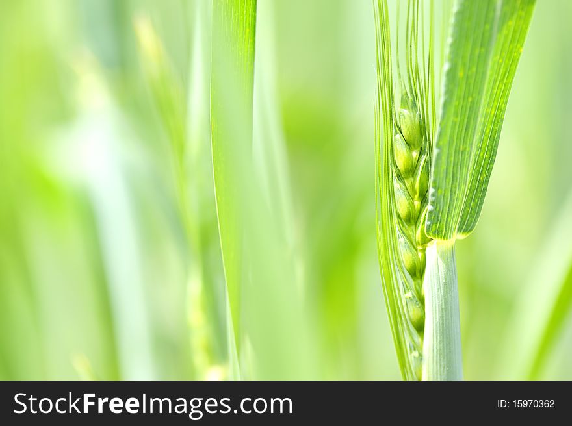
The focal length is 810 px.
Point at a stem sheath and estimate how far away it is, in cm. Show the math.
Position in the image: (442, 315)
Edges: (441, 241), (443, 379)
Size in pixels = √((443 - 441)² + (379 - 241)²) = 138 px
Physical size ≈ 2.6 cm
Distance = focal length × physical size / size in pixels = 810 × 2.6 / 138 = 15.3 cm
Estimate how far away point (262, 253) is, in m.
0.151
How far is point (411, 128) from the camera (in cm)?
15.5
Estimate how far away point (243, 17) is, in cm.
15.2
